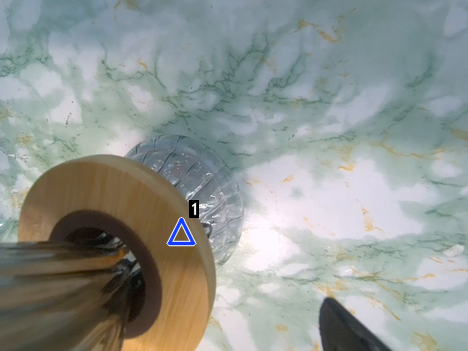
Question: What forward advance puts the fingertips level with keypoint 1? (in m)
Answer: 0.013 meters

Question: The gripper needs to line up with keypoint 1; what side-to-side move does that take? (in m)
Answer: 0.007 meters to the left

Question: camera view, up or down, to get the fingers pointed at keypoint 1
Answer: up

